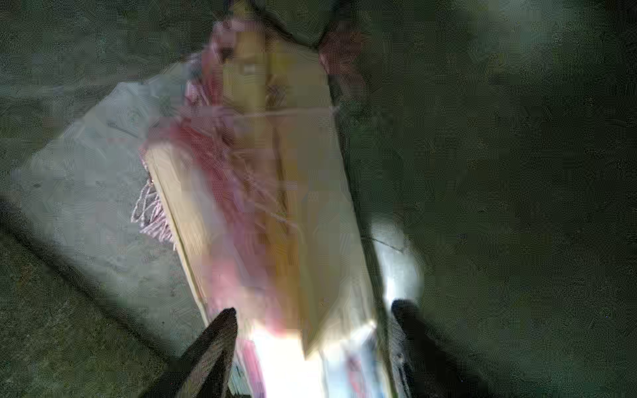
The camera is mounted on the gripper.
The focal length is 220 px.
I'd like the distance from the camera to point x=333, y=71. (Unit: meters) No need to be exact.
0.10 meters
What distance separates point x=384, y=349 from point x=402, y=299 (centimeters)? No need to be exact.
3 centimeters
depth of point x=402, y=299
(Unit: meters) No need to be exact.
0.09 meters
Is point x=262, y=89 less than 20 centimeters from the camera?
yep
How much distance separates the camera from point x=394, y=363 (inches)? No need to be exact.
4 inches
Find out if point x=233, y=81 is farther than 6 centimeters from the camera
yep
